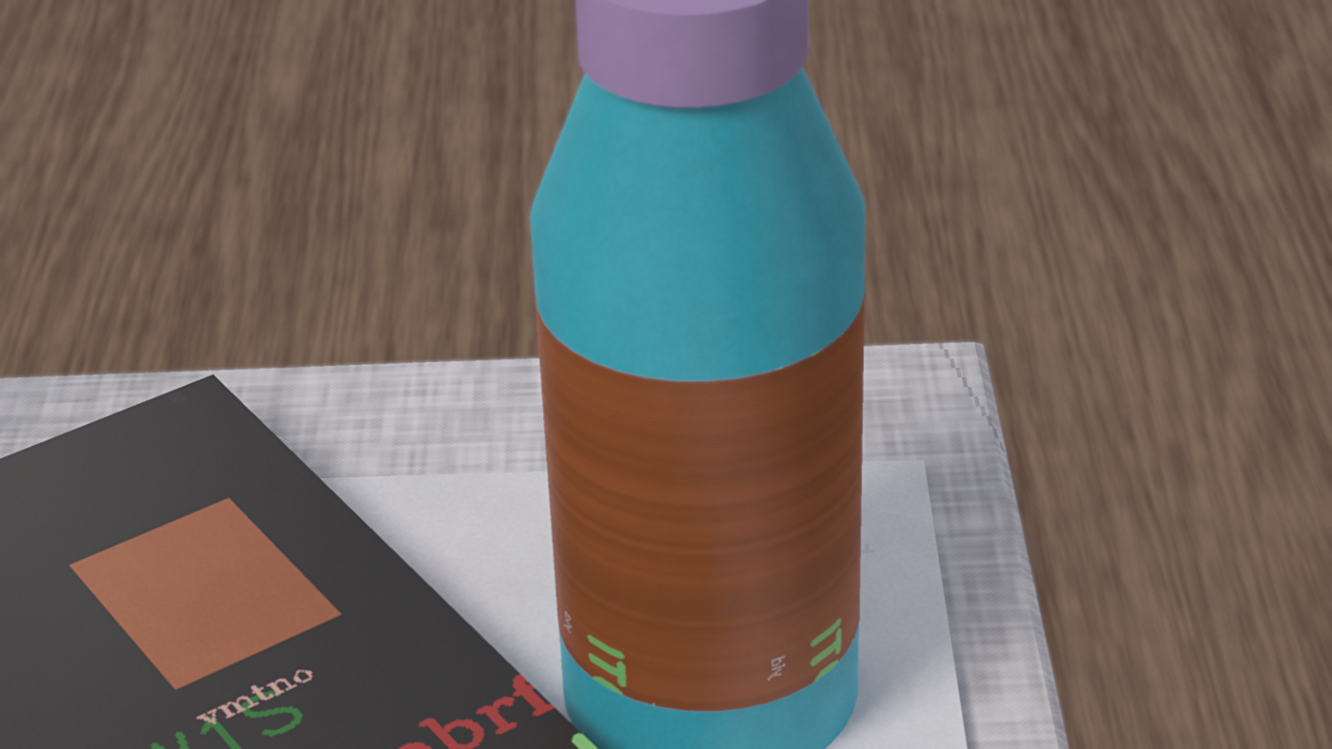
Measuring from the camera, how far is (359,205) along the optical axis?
2.002 m

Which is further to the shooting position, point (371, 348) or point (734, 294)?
point (371, 348)

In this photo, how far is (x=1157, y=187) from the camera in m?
1.989

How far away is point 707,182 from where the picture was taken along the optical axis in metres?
0.340

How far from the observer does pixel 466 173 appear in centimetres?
203.7

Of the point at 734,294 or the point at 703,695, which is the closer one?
the point at 734,294

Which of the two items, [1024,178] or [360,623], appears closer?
[360,623]

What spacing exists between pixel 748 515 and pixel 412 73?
1.838 meters

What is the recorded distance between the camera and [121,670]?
399mm

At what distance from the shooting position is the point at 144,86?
216.6 centimetres

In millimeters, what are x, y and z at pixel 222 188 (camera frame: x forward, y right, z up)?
(2029, -338, 142)

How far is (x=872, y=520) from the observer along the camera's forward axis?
17.45 inches

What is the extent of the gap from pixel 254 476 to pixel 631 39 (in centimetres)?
13.6

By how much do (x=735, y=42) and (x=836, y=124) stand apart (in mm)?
1761

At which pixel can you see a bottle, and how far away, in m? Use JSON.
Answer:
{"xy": [702, 382], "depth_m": 0.350}

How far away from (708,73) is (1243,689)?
1264 mm

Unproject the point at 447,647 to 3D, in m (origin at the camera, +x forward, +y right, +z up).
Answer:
(0.401, -0.033, -0.041)

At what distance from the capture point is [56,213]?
2.007 meters
